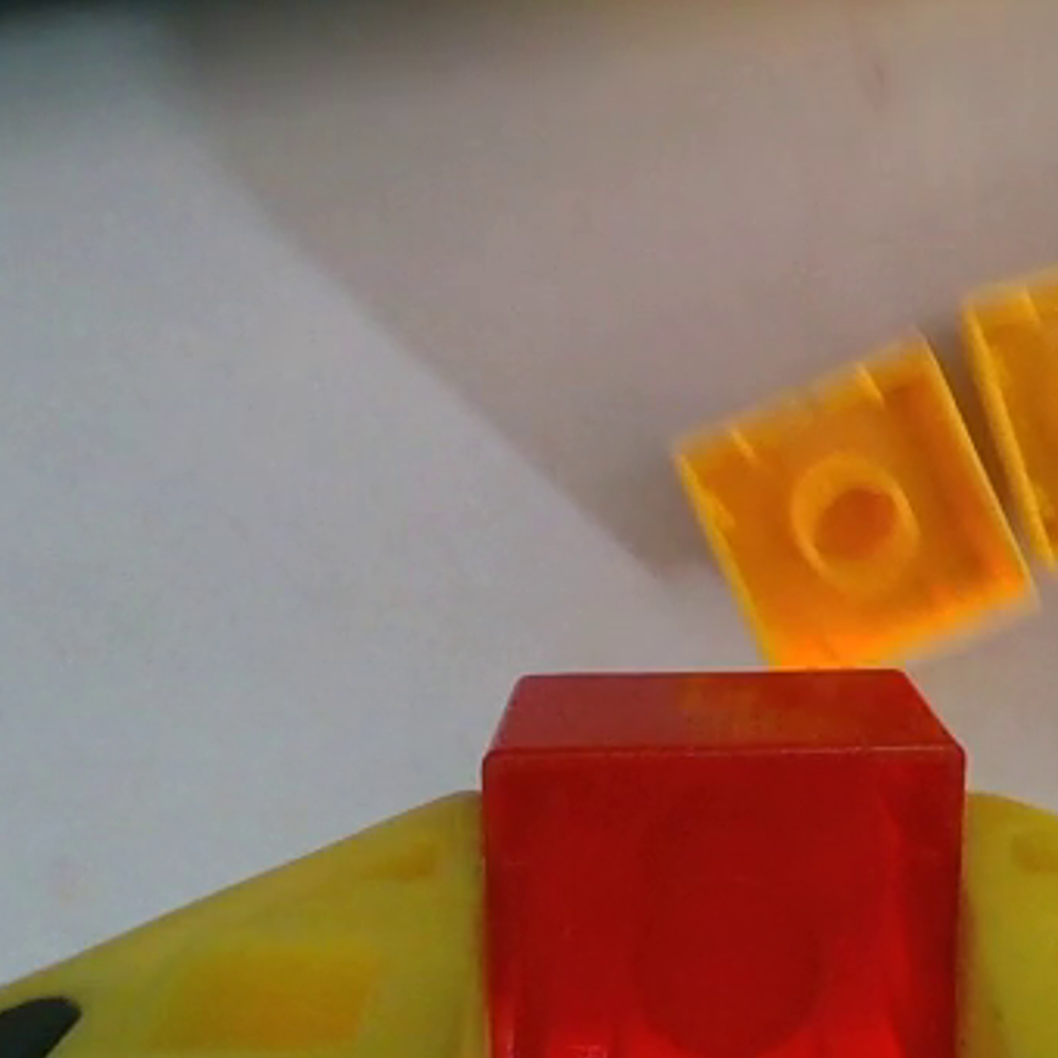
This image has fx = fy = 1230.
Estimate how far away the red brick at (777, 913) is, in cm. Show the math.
Actual span ≈ 2.9 cm
Edges: (483, 913), (959, 913)
Span in pixels = 959 - 483 = 476 px
Distance from the camera = focal length × actual span / span in pixels = 1230 × 2.9 / 476 = 7.5 cm
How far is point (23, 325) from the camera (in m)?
0.153
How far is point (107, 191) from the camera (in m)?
0.155
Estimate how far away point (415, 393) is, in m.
0.157
